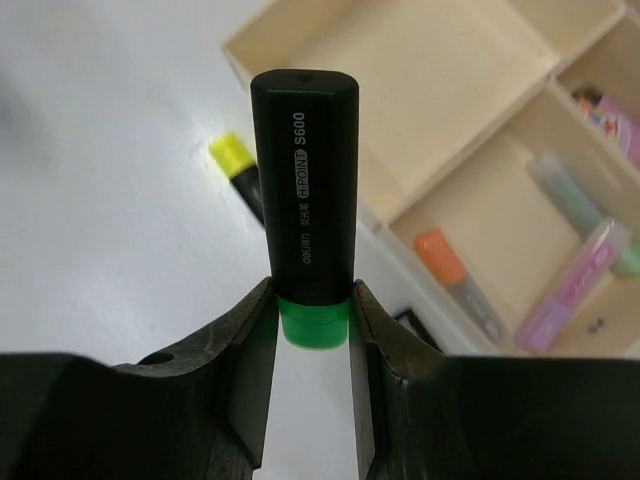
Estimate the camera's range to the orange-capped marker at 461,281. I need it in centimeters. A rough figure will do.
The orange-capped marker at 461,281 sits about 31 centimeters away.

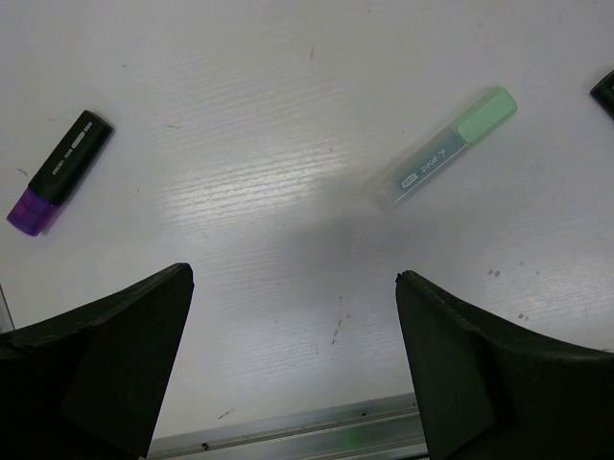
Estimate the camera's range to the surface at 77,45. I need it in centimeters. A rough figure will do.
The surface at 77,45 sits about 28 centimeters away.

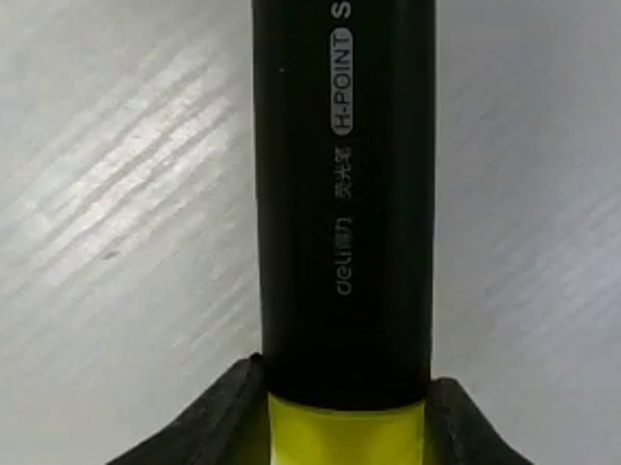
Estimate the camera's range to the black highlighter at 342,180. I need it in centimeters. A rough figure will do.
The black highlighter at 342,180 sits about 12 centimeters away.

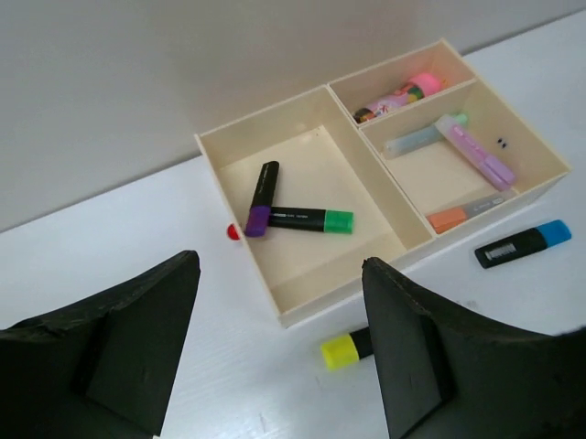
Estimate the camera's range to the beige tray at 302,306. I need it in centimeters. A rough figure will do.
The beige tray at 302,306 sits about 32 centimeters away.

